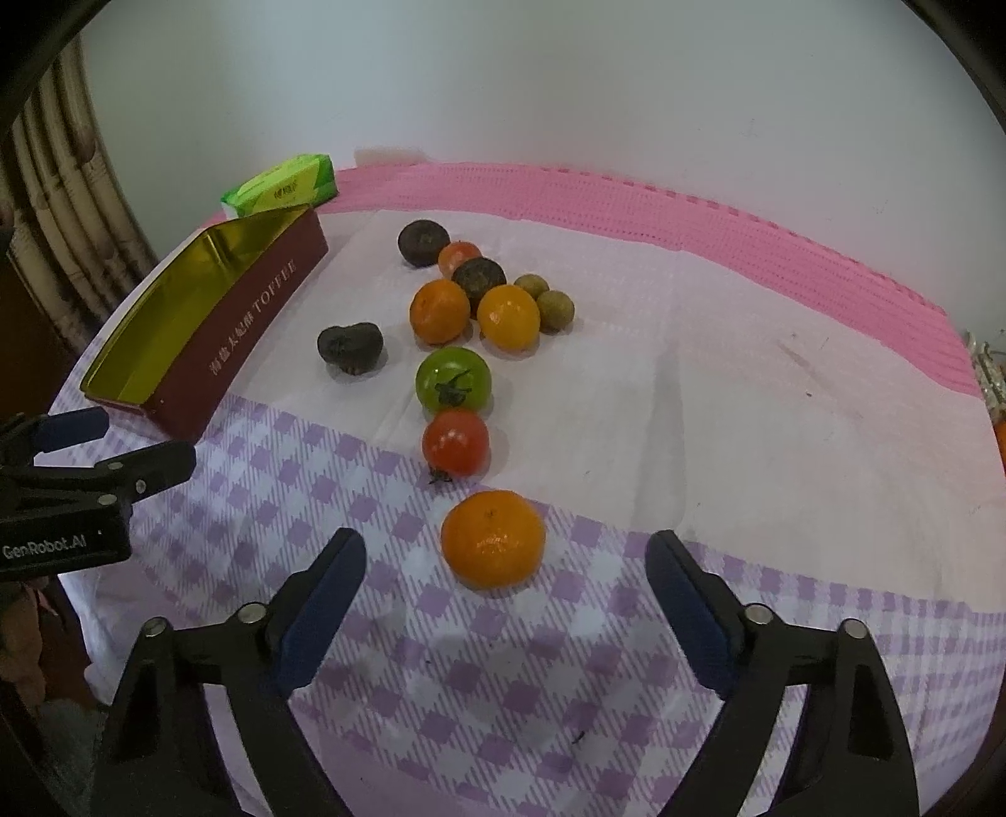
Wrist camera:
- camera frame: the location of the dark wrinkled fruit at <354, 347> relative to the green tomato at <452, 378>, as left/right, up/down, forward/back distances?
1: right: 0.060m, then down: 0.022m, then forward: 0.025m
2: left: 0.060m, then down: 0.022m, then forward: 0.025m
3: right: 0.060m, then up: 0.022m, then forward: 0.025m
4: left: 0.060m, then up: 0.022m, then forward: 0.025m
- 4
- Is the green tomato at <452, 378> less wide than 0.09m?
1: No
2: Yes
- 2
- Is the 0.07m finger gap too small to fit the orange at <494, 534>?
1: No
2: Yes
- 1
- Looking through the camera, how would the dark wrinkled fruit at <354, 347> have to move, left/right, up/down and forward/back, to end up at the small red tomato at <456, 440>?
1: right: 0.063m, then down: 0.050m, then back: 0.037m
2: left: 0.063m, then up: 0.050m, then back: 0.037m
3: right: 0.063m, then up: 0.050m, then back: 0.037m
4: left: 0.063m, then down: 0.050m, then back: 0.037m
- 1
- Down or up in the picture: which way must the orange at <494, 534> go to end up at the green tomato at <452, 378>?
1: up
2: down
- 1
